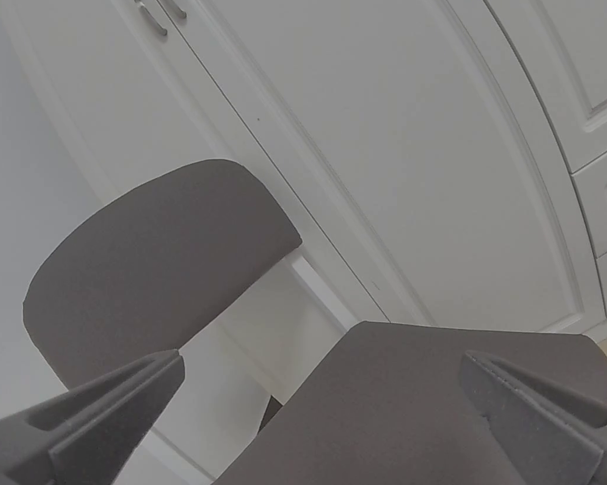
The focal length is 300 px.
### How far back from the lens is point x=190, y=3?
0.384 m

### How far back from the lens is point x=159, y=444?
0.354 m

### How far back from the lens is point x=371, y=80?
0.386 m

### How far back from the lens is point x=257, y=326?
0.659 m

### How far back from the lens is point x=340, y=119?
0.422 m

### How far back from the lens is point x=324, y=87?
0.406 m

